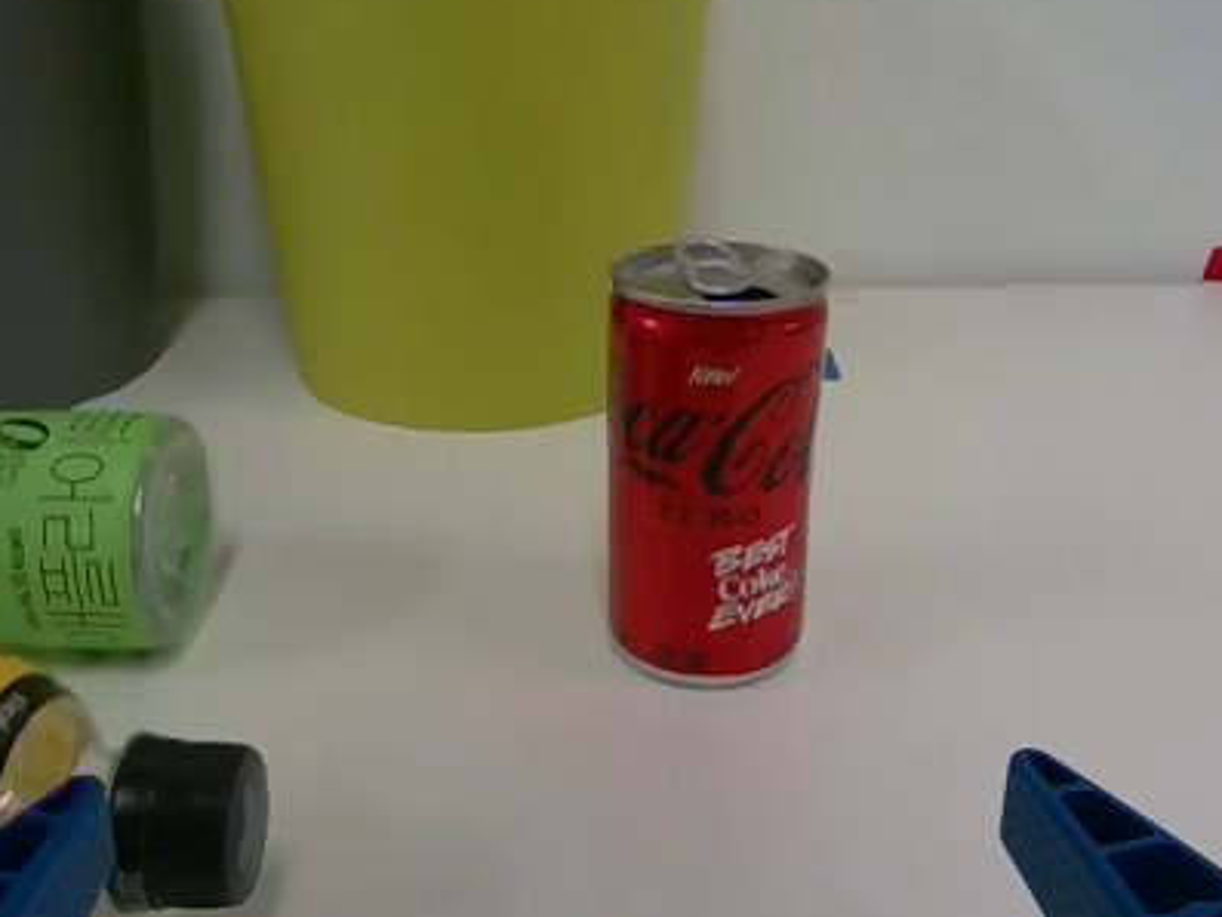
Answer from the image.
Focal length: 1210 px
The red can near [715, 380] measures 48 millimeters across.
